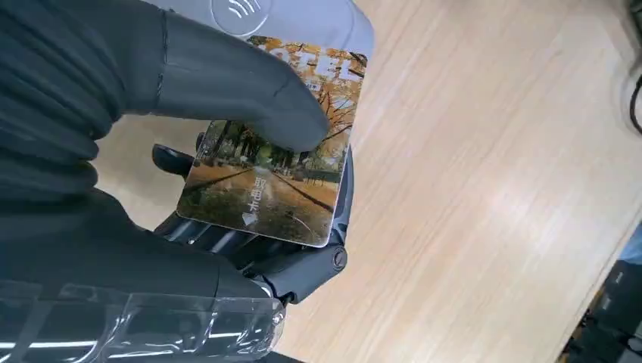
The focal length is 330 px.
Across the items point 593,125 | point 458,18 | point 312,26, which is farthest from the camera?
point 593,125

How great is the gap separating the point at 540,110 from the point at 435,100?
0.126m

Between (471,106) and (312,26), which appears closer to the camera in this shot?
(312,26)

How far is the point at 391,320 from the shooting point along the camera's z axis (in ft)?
0.913

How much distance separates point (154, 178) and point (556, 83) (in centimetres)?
34.0

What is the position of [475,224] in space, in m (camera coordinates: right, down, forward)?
(0.140, 0.037, 0.295)

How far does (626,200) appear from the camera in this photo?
38.6 centimetres

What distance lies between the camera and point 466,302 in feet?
1.035

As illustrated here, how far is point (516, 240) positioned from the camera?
326mm

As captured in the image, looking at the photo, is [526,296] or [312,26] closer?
[312,26]

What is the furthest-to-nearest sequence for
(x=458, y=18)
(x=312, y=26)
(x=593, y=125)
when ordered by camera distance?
(x=593, y=125) → (x=458, y=18) → (x=312, y=26)

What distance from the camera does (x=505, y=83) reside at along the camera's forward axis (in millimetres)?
271

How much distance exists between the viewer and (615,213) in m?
0.383

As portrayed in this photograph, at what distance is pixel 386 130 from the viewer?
231mm

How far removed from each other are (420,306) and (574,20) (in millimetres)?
289

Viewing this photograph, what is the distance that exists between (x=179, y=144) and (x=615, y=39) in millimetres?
406

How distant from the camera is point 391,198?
0.809ft

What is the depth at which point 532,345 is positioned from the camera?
377mm

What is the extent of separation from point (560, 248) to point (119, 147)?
16.74 inches

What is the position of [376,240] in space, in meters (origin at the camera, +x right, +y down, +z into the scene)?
(0.042, 0.043, 0.250)

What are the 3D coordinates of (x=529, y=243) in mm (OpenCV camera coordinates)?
(215, 62, 336)

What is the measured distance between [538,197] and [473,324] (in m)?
0.143
